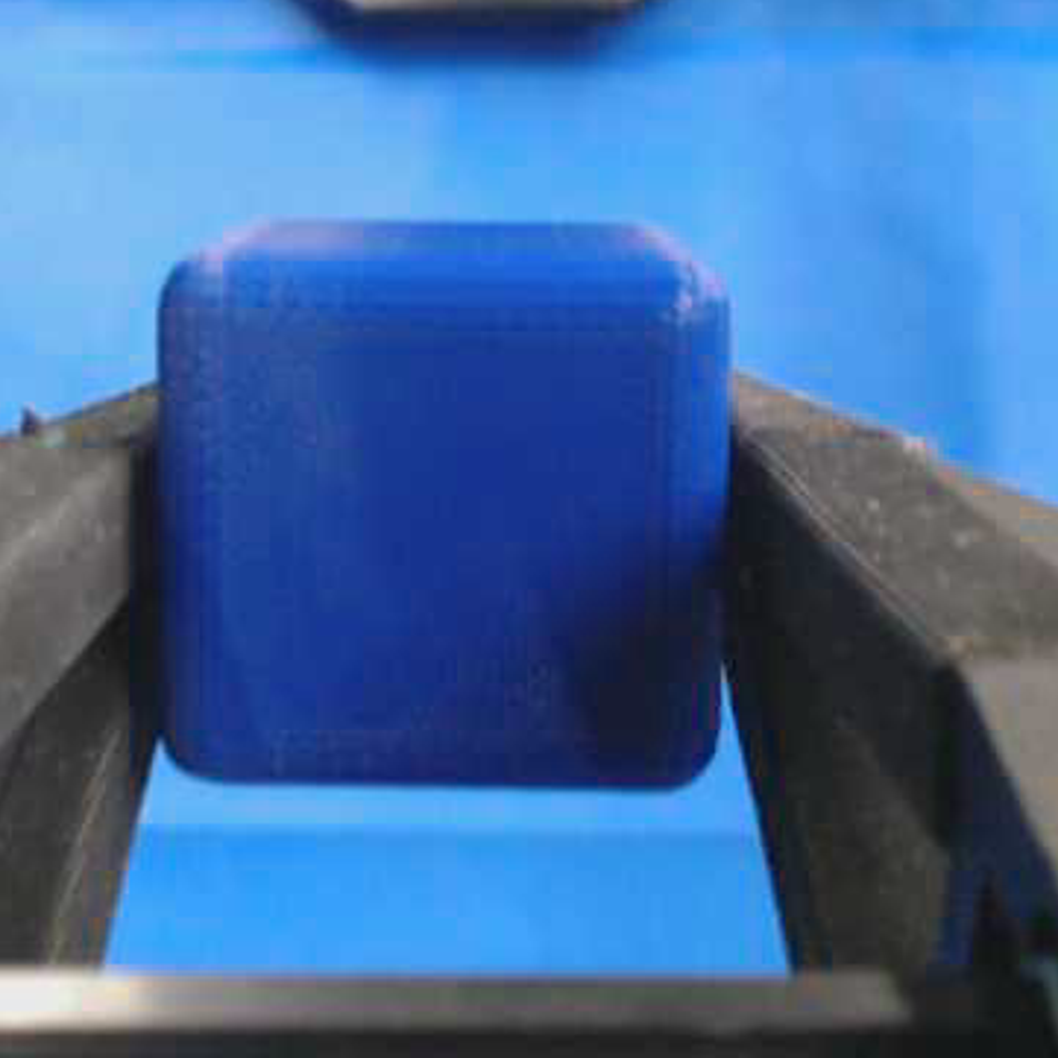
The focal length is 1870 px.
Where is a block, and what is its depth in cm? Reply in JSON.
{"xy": [444, 502], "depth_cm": 13.6}
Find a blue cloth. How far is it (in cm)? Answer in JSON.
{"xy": [1044, 212], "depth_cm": 57.3}
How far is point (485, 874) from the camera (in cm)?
44.6
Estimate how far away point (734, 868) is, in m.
0.447
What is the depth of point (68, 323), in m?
0.553
